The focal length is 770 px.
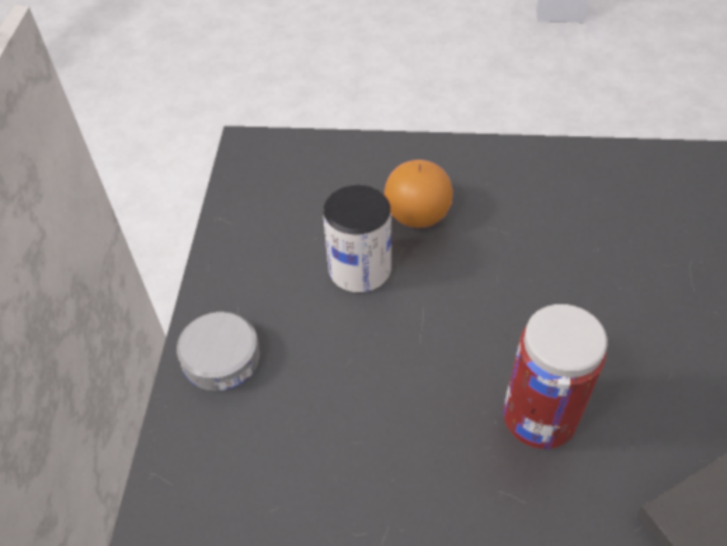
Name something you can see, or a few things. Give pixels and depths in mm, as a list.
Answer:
- can (218, 351): 811 mm
- jar (553, 375): 664 mm

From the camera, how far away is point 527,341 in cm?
67.2

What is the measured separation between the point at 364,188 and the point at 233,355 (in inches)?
9.09

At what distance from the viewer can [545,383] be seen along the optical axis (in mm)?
672

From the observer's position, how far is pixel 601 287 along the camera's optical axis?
2.935 feet

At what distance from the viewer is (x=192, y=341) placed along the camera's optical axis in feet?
2.689

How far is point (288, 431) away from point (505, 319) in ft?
0.907

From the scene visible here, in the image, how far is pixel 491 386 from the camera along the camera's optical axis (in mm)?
815

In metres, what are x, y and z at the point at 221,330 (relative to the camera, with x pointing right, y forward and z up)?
(-0.153, 0.828, -0.062)

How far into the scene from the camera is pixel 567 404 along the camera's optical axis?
27.23 inches

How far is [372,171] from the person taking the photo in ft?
3.362

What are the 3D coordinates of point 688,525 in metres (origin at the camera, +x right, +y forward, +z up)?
(0.299, 0.694, -0.232)

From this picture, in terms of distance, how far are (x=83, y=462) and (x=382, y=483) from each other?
62.6 cm

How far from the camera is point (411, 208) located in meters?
0.908
